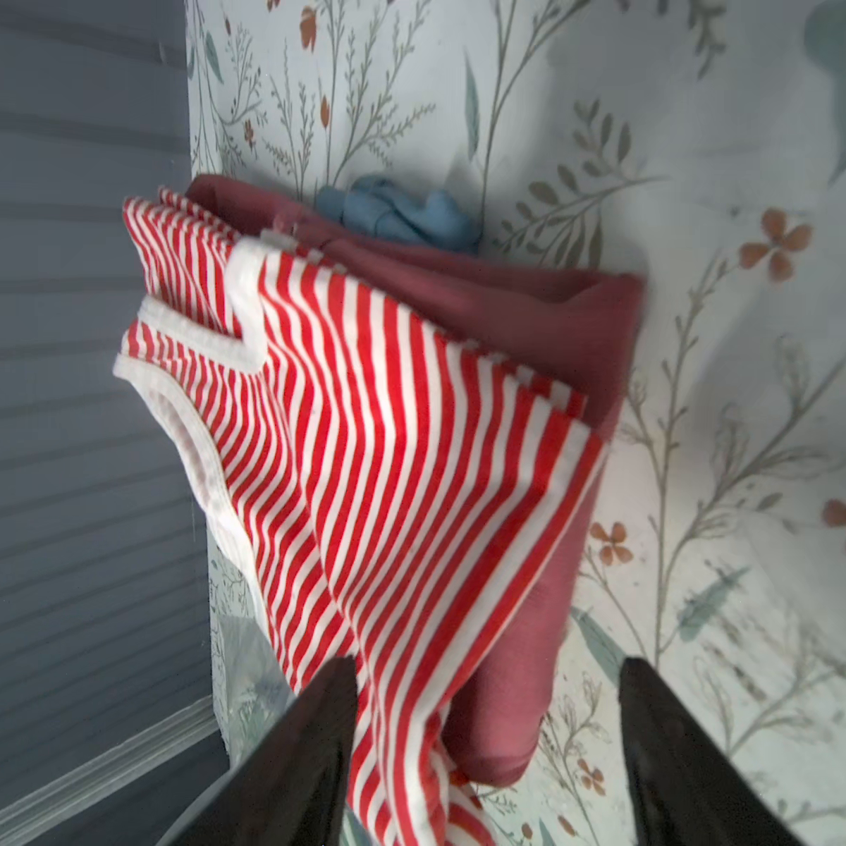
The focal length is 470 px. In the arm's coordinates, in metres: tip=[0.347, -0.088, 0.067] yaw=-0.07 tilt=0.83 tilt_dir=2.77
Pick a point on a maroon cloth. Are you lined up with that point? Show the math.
Maroon cloth: pixel (531, 330)
Where the gripper would land if lowered vertically: (644, 571)
Gap right in the picture ≈ -0.019 m
Gap up in the picture ≈ 0.063 m
Picture right, in the arm's axes = (cos(yaw), sin(yaw)) = (cos(-0.07), sin(-0.07)) = (0.998, -0.070)
Picture up, in the arm's axes = (-sin(yaw), cos(yaw)) = (0.070, 0.998)
Move = gap right · picture right + gap up · picture up = -0.019 · (0.998, -0.070) + 0.063 · (0.070, 0.998) = (-0.015, 0.064) m
Goal = tip + move = (0.347, -0.088) + (-0.015, 0.064) = (0.332, -0.024) m
Length of the move = √((-0.015)² + 0.064²) = 0.066 m
Lined up (within 0.02 m)? 0.066 ≥ 0.02, so no
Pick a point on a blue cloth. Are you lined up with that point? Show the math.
Blue cloth: pixel (399, 208)
Where the gripper would land if lowered vertically: (644, 571)
Gap right in the picture ≈ -0.079 m
Gap up in the picture ≈ 0.095 m
Picture right, in the arm's axes = (cos(yaw), sin(yaw)) = (cos(-0.07), sin(-0.07)) = (0.998, -0.070)
Picture up, in the arm's axes = (-sin(yaw), cos(yaw)) = (0.070, 0.998)
Move = gap right · picture right + gap up · picture up = -0.079 · (0.998, -0.070) + 0.095 · (0.070, 0.998) = (-0.072, 0.100) m
Goal = tip + move = (0.347, -0.088) + (-0.072, 0.100) = (0.275, 0.012) m
Length of the move = √((-0.072)² + 0.100²) = 0.123 m
Lined up (within 0.02 m)? 0.123 ≥ 0.02, so no
